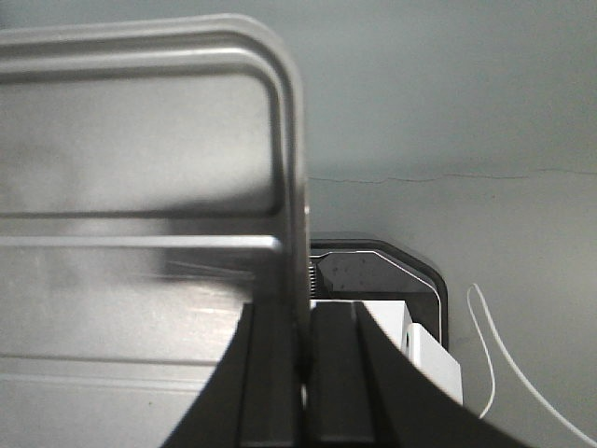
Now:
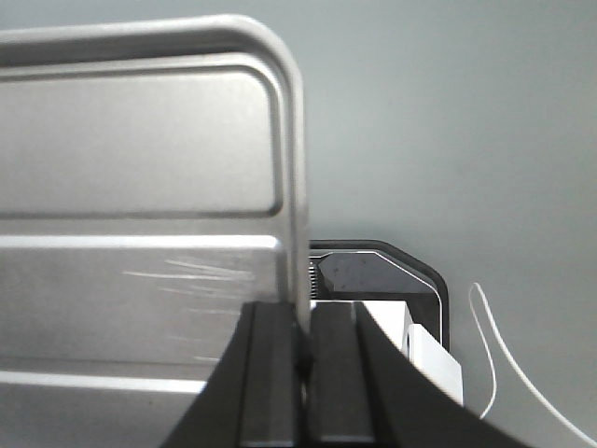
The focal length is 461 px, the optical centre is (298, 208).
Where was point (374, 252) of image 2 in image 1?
[374, 252]
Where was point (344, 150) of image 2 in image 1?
[344, 150]
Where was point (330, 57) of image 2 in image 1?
[330, 56]
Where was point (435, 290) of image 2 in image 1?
[434, 290]
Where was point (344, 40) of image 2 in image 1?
[344, 40]
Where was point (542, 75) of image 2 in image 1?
[541, 74]
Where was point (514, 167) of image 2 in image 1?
[513, 166]
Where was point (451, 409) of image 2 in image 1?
on the gripper
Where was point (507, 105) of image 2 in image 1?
[507, 105]
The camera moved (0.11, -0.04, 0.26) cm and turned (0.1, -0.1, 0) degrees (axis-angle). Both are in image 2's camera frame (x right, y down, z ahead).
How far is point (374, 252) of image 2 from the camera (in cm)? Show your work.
Same point in image 1: (374, 252)
Lens distortion: small
Without the rotation = (374, 252) rotated by (-0.1, 0.1, 0) degrees = (375, 253)
Disparity in x = 375 - 374 = 1 px, too small to triangulate
Depth by eye: about 93.6 cm
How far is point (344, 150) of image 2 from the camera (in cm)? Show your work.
Same point in image 1: (344, 150)
Lens distortion: small
Without the rotation = (344, 150) rotated by (-0.1, 0.1, 0) degrees = (345, 151)
Disparity in x = 345 - 344 = 1 px, too small to triangulate
Depth by eye: about 93.5 cm
